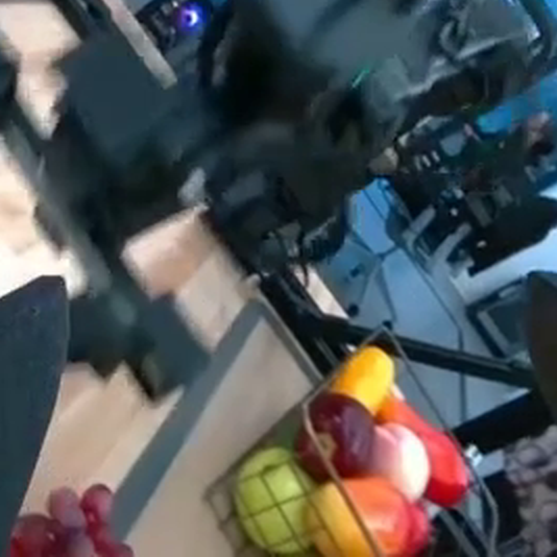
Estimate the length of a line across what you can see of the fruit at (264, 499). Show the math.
Physical size ≈ 5.7 cm
Opposite edges: (234, 497), (305, 502)
Apparent size = √((305 − 234)² + (502 − 497)²) = 71 px
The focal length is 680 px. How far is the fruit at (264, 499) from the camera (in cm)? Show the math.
Depth = focal length × physical size ÷ apparent size = 680 × 5.7 ÷ 71 = 54.6 cm
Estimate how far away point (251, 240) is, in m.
0.832
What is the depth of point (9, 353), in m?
0.085
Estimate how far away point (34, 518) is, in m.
0.382
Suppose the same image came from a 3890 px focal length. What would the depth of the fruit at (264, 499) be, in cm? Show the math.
Depth = focal length × physical size ÷ apparent size = 3890 × 5.7 ÷ 71 = 312.3 cm
